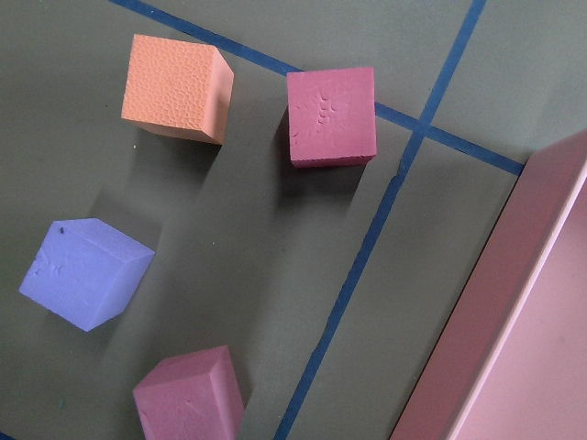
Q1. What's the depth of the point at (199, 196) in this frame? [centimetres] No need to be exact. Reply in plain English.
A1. Roughly 36 cm from the viewpoint.

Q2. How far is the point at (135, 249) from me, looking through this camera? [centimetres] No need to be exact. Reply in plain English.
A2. About 34 cm from the camera.

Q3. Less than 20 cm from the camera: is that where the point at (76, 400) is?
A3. No

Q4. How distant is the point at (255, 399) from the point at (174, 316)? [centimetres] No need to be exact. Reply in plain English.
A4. About 10 cm.

